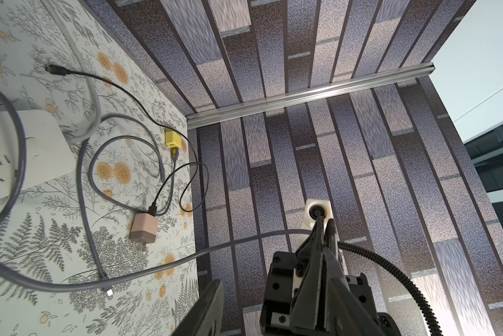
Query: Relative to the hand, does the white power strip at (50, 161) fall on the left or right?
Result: Left
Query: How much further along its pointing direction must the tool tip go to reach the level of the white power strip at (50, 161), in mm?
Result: About 151 mm
